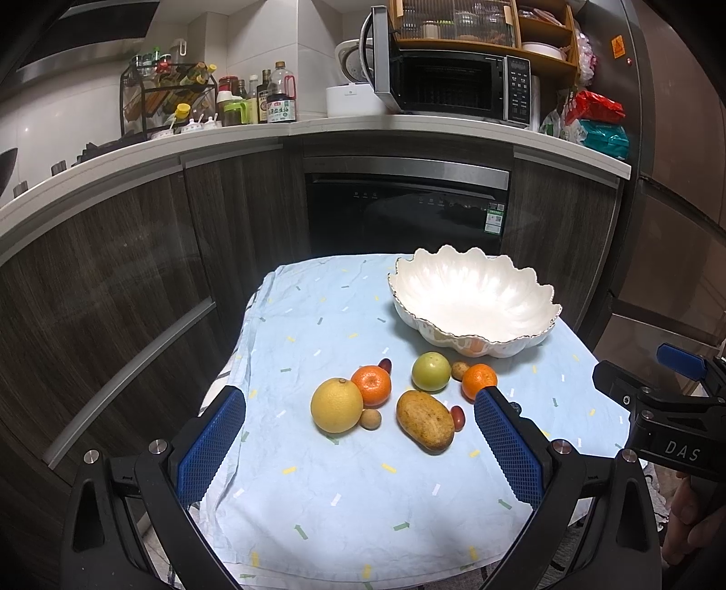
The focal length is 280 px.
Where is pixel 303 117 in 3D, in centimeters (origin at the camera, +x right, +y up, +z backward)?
(-19.4, 66.7, -78.8)

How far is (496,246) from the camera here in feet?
2.202

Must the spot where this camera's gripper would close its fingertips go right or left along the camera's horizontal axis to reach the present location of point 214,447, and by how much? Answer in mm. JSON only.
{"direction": "left", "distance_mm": 48}

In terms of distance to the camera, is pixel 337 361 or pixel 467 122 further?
pixel 467 122

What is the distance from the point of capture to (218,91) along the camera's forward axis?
682 mm

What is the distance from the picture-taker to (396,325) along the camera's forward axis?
43.3cm

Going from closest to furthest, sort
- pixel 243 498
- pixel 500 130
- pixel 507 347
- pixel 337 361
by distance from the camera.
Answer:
pixel 243 498 < pixel 507 347 < pixel 337 361 < pixel 500 130

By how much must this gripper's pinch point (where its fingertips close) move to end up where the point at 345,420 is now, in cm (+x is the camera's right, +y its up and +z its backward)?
(-1.3, -7.3, -12.5)

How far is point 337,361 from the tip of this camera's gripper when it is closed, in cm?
24.1

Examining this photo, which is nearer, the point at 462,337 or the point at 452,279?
the point at 462,337

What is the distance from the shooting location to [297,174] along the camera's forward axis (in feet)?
2.522

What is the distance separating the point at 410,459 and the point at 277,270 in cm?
46.2

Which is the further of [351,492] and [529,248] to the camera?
[529,248]

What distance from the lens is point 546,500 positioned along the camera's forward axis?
4.3 cm

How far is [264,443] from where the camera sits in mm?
261

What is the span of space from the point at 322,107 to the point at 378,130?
0.435 m

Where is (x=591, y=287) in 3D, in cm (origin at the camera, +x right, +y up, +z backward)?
(67.0, 6.0, -59.5)

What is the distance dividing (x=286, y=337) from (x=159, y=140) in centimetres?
44.2

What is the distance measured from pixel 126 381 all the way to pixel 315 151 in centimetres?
76.1

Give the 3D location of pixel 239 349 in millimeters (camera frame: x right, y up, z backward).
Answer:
(-177, -60, -383)

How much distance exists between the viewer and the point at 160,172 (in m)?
0.383

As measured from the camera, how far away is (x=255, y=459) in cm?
24.4

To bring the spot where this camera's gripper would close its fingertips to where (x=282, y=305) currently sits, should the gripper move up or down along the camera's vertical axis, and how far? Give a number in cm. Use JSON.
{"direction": "up", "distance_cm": 4.1}

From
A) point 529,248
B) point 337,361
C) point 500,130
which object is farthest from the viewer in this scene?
point 529,248

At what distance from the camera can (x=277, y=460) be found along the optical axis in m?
0.246

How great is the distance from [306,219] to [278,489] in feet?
2.599

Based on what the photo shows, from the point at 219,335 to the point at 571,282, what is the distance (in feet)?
3.208
